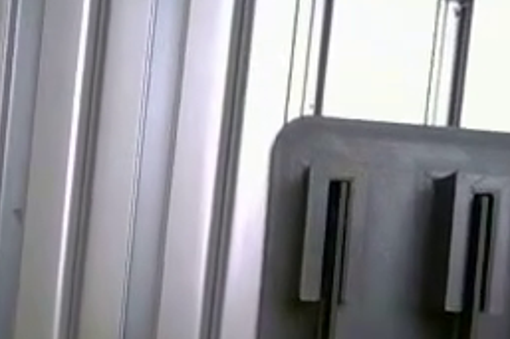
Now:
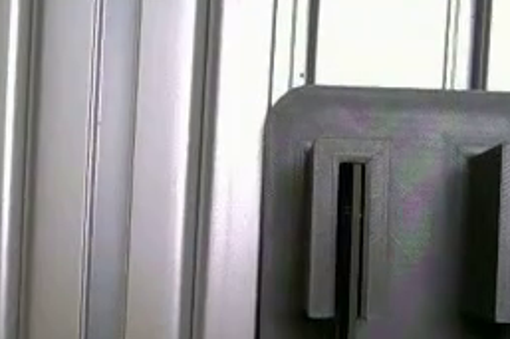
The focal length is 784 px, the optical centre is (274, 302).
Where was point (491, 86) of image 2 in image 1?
[459, 123]
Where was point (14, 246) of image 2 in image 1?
[72, 232]
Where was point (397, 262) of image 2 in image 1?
[376, 261]
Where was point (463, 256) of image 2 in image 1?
[428, 259]
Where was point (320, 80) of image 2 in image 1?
[323, 112]
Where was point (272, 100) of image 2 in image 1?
[284, 126]
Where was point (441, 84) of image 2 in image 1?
[419, 120]
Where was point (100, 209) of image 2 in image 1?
[142, 206]
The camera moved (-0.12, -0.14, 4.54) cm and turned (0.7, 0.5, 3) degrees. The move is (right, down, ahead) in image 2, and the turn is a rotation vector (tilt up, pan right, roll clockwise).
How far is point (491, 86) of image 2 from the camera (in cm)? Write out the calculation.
Match in image 1: (459, 123)
Lens distortion: small
Corrected for the turn = (459, 123) rotated by (-0.7, -0.5, -3) degrees = (442, 124)
Disparity in x = 442 - 491 = -49 px
Pixels from centre = 442 - 274 = 168 px
Depth = (focal length * move right - pixels from centre * move ahead) / disparity = (784 * (-0.12) - 168 * 4.54) / (-49) = (-94.08 - 762.72) / (-49) = -856.8 / (-49) = 17.5 cm
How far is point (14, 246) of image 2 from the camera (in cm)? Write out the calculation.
Match in image 1: (72, 232)
Lens distortion: small
Corrected for the turn = (72, 232) rotated by (-0.7, -0.5, -3) degrees = (62, 252)
Disparity in x = 62 - 14 = 48 px
Pixels from centre = 62 - 274 = -212 px
Depth = (focal length * move right - pixels from centre * move ahead) / disparity = (784 * (-0.12) - (-212) * 4.54) / 48 = (-94.08 - (-962.48)) / 48 = 868.4 / 48 = 18.1 cm
